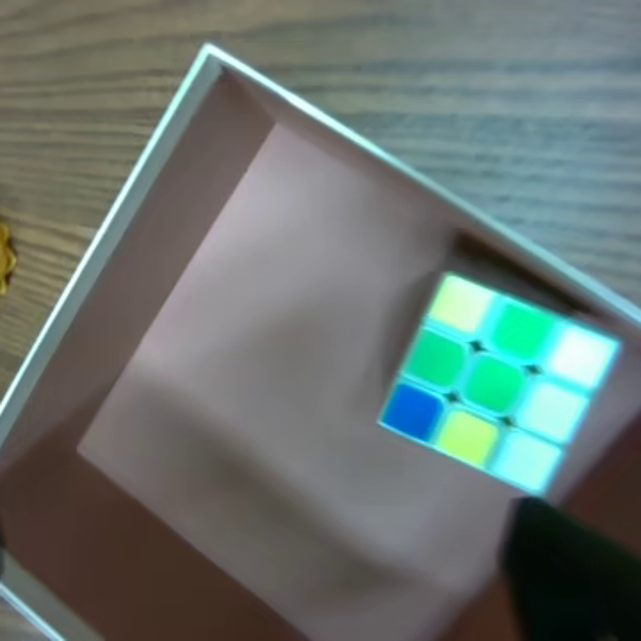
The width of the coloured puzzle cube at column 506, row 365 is 0.055 m.
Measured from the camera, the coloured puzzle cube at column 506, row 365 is 0.182 m away.
